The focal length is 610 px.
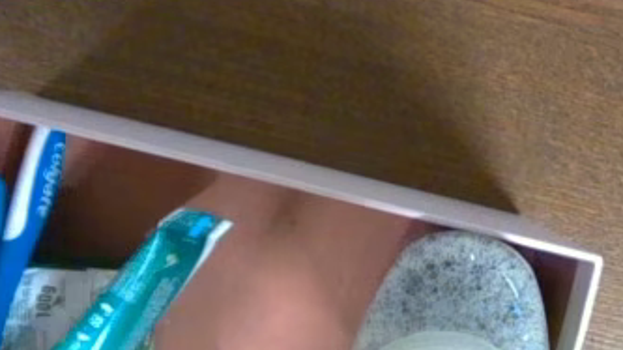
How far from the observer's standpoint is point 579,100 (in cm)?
22.6

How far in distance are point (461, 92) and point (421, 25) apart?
0.029 m

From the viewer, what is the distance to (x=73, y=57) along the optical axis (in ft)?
0.812

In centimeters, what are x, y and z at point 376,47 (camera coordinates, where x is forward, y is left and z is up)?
(23.4, -2.6, 4.8)

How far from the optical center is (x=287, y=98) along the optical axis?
239 millimetres

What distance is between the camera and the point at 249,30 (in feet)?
0.786

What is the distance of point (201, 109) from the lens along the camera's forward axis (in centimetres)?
24.3

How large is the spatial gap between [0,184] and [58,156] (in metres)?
0.020

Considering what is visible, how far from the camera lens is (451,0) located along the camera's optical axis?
9.07 inches

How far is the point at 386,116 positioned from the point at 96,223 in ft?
0.386

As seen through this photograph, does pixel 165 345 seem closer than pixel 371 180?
No

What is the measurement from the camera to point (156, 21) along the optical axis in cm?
24.3

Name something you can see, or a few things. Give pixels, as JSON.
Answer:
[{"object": "container", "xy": [201, 165]}, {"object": "see-through bottle", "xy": [444, 322]}]

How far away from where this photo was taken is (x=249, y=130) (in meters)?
0.241

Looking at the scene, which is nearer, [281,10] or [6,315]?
[6,315]

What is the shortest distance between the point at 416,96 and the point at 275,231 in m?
0.075

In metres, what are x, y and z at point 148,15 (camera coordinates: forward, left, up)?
(0.244, 0.059, 0.059)
